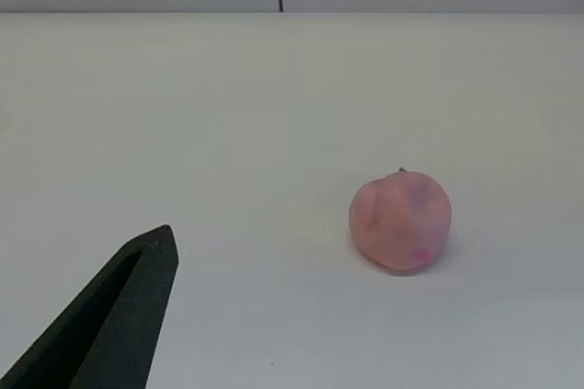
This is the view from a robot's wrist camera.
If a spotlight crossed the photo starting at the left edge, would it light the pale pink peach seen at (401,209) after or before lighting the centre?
after
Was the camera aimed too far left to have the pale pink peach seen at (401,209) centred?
yes
